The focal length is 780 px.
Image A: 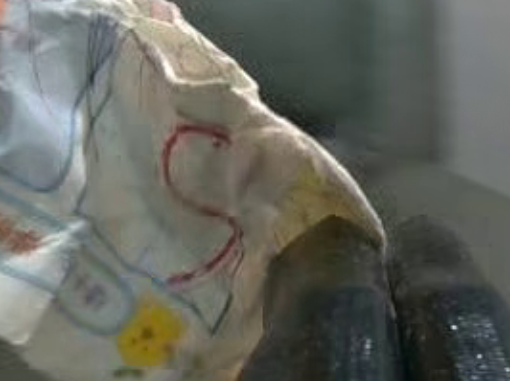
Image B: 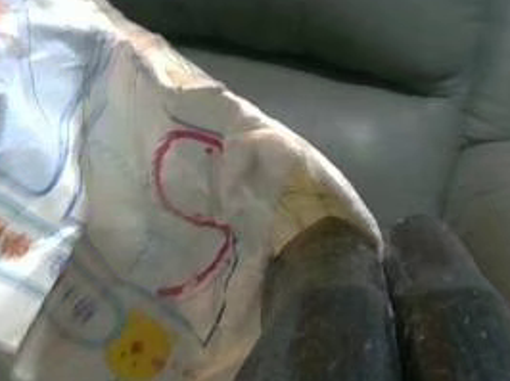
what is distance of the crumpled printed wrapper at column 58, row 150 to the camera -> 132 millimeters
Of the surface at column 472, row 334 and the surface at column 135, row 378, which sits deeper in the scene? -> the surface at column 135, row 378
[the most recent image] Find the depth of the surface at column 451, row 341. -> 64 millimeters
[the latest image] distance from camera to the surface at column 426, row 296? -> 71 millimeters
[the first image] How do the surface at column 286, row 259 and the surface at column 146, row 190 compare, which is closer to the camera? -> the surface at column 286, row 259
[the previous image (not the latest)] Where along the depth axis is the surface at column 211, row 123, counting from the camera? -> 122 millimeters
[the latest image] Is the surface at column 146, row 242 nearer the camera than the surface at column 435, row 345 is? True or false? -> false
